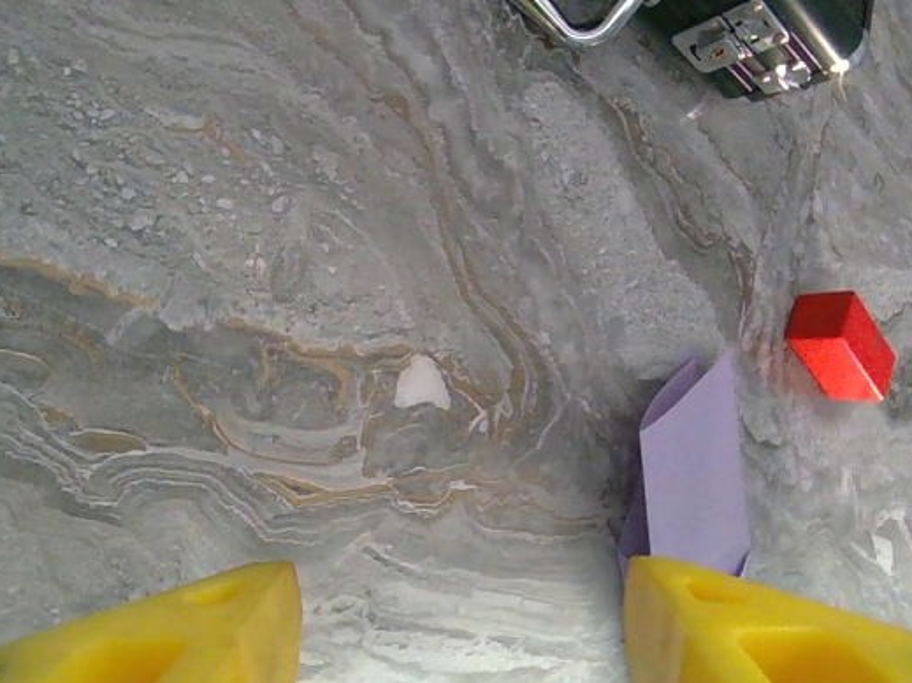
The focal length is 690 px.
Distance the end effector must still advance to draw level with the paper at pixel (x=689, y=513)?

About 16.3 centimetres.

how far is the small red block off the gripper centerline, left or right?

Close to 18.8 centimetres to the right.

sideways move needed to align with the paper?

For the paper: 9.8 centimetres to the right.

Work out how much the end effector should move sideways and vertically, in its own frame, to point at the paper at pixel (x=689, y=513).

The gripper should go 9.8 centimetres to the right and 12.1 centimetres down.

